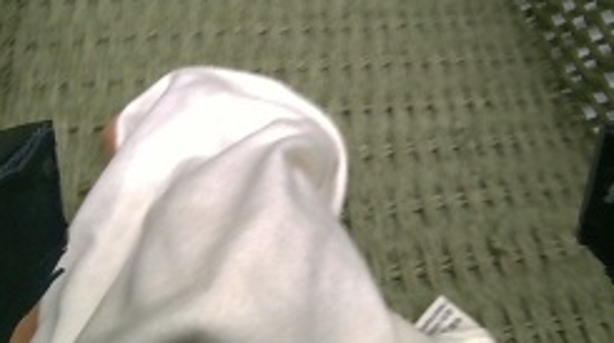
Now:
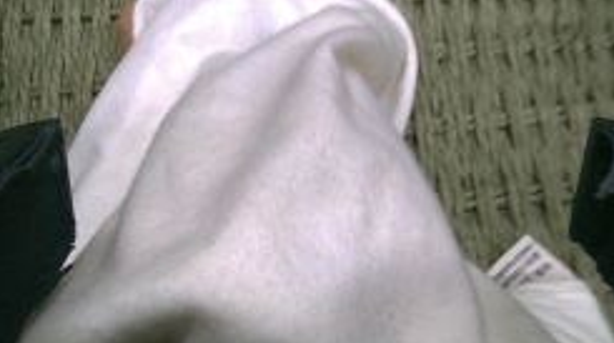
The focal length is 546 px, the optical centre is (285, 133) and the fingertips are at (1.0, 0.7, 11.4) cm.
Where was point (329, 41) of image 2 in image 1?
[279, 146]
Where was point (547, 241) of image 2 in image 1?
[458, 300]
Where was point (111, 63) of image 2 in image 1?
[97, 167]
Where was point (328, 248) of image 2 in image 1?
[287, 292]
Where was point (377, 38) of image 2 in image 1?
[315, 143]
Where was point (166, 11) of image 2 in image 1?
[145, 124]
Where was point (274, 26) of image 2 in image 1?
[235, 135]
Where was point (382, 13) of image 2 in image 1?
[318, 123]
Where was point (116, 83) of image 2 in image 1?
[104, 183]
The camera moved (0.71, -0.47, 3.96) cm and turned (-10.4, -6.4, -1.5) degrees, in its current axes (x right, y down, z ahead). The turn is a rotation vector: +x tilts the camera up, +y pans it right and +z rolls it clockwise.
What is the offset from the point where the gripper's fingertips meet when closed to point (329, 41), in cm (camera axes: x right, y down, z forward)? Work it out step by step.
In image 1: (279, 146)
Lens distortion: small
With the camera's turn undone = (279, 146) rotated by (10.4, 6.4, 1.5) degrees = (342, 47)
Parallax in x = 342 − 329 = 13 px
Pixels from centre = 342 − 285 = 57 px
Depth = (focal length × move right − pixels from centre × move ahead) ÷ parallax = (546 × 0.71 − 57 × 3.96) ÷ 13 = (387.66 − 225.72) ÷ 13 = 161.94 ÷ 13 = 12.5 cm
Right of the camera = (x − centre x) × depth ÷ focal length = (329 − 285) × 12.5 ÷ 546 = 1.0 cm
Down from the camera = (y − centre y) × depth ÷ focal length = (41 − 133) × 12.5 ÷ 546 = -2.1 cm
From the fingertips = (right, down, depth) − fingertips = (1.0, -2.1, 12.5) − (1.0, 0.7, 11.4) = (0.0, -2.8, 1.1) cm
Is that point where the fingertips would close? no
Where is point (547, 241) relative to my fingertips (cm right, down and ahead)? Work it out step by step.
In image 1: (458, 300)
Lens distortion: small
With the camera's turn undone = (458, 300) rotated by (10.4, 6.4, 1.5) degrees = (516, 206)
Parallax in y = 206 − 241 = -35 px
Pixels from centre = 206 − 133 = 73 px
Depth = (focal length × move down − pixels from centre × move ahead) ÷ parallax = (546 × (-0.47) − 73 × 3.96) ÷ (-35) = (-256.62 − 289.08) ÷ (-35) = -545.7 ÷ (-35) = 15.6 cm
Right of the camera = (x − centre x) × depth ÷ focal length = (547 − 285) × 15.6 ÷ 546 = 7.5 cm
Down from the camera = (y − centre y) × depth ÷ focal length = (241 − 133) × 15.6 ÷ 546 = 3.1 cm
From the fingertips = (right, down, depth) − fingertips = (7.5, 3.1, 15.6) − (1.0, 0.7, 11.4) = (6.5, 2.4, 4.2) cm
Is that point where the fingertips would close? no
